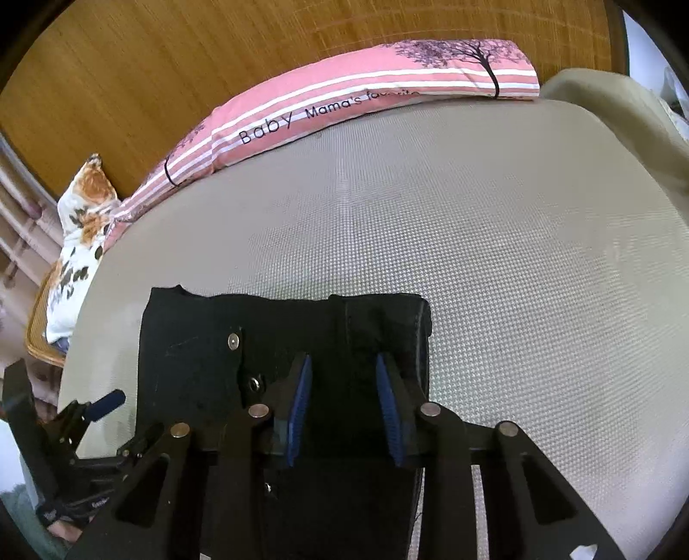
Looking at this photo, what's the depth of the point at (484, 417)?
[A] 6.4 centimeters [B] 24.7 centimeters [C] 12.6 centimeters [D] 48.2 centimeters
[C] 12.6 centimeters
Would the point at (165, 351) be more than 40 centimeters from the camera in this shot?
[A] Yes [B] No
[B] No
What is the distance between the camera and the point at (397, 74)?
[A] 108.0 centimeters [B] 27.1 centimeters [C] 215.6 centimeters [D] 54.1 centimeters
[B] 27.1 centimeters
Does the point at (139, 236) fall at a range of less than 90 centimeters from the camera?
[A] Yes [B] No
[A] Yes
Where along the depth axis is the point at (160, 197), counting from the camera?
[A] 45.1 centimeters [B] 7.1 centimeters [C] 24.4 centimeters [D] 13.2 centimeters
[A] 45.1 centimeters
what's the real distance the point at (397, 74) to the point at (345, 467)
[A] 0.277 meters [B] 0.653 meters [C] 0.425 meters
[C] 0.425 meters
